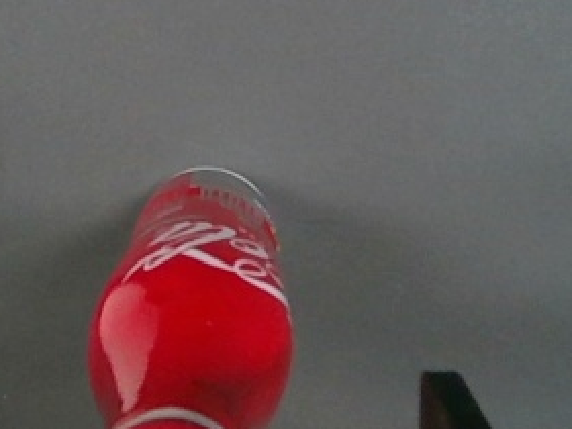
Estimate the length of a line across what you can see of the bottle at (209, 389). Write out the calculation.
True size ≈ 4.3 cm
Opposite edges: (91, 382), (281, 394)
Apparent size = sqrt((281 - 91)^2 + (394 - 382)^2) = 190 px
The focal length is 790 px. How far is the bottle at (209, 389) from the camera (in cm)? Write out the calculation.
Depth = focal length * true size / apparent size = 790 * 4.3 / 190 = 17.9 cm
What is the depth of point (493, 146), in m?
0.301
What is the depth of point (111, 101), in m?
0.297
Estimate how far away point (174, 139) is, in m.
0.299
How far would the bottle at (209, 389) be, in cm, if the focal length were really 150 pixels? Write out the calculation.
Depth = focal length * true size / apparent size = 150 * 4.3 / 190 = 3.4 cm
